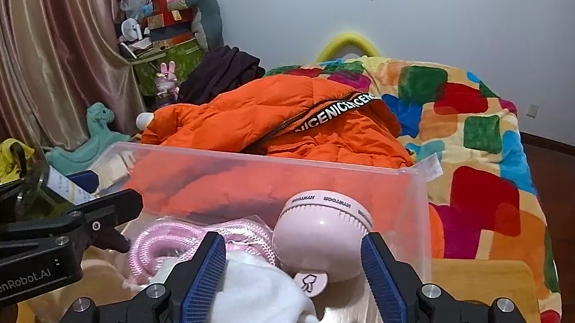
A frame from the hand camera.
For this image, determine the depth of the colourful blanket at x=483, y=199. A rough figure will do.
approximately 40 cm
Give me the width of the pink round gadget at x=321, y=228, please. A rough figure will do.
approximately 6 cm
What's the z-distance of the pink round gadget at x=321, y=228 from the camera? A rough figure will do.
approximately 14 cm
